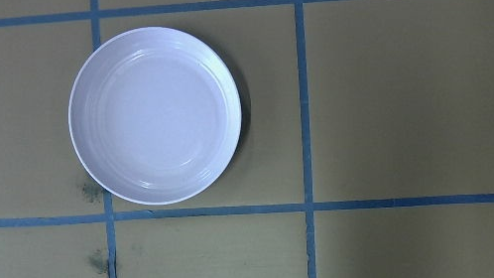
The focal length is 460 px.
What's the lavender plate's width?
19.7 centimeters
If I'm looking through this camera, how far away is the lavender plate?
53.8 centimeters
